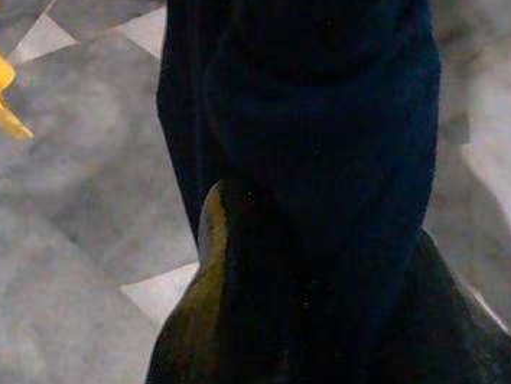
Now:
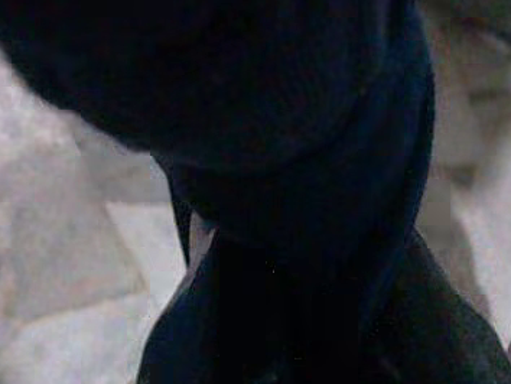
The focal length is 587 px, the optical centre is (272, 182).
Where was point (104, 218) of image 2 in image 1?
[126, 304]
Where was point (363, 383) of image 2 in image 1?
on the gripper
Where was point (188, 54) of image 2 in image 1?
moved
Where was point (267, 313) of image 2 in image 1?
on the gripper
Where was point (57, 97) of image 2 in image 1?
on the gripper
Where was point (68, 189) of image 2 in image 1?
[79, 288]
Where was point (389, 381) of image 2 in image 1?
on the gripper
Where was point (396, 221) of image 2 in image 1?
on the gripper
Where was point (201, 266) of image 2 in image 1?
on the gripper
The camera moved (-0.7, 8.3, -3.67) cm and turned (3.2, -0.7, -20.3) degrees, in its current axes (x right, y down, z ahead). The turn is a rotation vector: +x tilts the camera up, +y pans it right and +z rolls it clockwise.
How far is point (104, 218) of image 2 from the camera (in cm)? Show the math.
Match in image 1: (126, 304)
Lens distortion: small
With the camera's turn undone = (126, 304) rotated by (-3.2, 0.7, 20.3) degrees = (93, 280)
Parallax in y = 280 − 218 = 62 px
Pixels from centre = 280 − 182 = 98 px
Depth = (focal length × move down − pixels from centre × move ahead) / parallax = (587 × 8.3 − 98 × (-3.67)) / 62 = (4872.1 − (-359.66)) / 62 = 5231.76 / 62 = 84.4 cm
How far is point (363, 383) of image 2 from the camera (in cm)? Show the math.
Match in image 1: it moves with the camera, so can't triangulate
Estimated depth ≈ 6.3 cm
